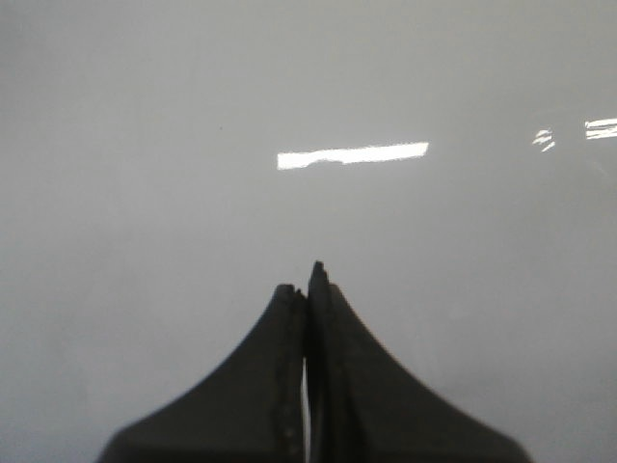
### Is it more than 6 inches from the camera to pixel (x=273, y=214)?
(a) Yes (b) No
(a)

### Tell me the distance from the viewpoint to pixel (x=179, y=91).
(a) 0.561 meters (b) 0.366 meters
(b)

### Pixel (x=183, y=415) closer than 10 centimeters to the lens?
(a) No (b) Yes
(b)

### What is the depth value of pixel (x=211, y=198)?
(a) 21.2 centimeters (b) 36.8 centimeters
(b)

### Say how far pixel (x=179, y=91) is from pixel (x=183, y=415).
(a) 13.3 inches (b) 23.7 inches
(a)

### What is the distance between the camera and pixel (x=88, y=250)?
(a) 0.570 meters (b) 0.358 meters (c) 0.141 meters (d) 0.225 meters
(b)

